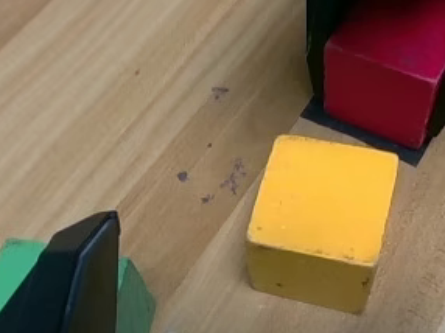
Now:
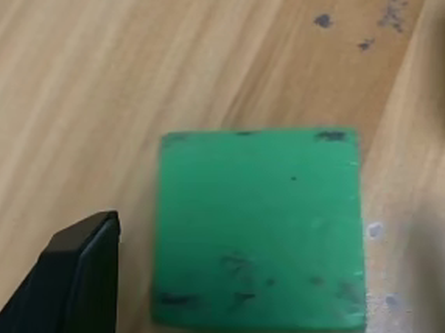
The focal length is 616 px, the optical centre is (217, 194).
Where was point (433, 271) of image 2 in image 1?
out of view
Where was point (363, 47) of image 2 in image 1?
[204, 200]
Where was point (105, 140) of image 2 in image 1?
[3, 236]
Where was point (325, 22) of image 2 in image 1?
[184, 177]
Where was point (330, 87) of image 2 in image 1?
[172, 226]
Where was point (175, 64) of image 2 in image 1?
[69, 189]
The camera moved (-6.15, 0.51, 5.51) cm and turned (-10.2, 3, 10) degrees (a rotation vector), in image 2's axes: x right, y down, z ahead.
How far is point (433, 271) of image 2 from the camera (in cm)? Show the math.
Match in image 1: out of view, so can't triangulate
Depth by eye ≈ 15.0 cm
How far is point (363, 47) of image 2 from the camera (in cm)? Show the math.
Match in image 1: (204, 200)
Lens distortion: small
Corrected for the turn = (204, 200) rotated by (10.2, -3, -10) degrees = (163, 95)
Shift in x = 163 - 363 = -200 px
Pixels from centre = 163 - 217 = -54 px
Depth = (focal length × move right - pixels from centre × move ahead) / shift = (616 × (-6.15) - (-54) × 5.51) / (-200) = (-3788.4 - (-297.54)) / (-200) = -3490.86 / (-200) = 17.5 cm
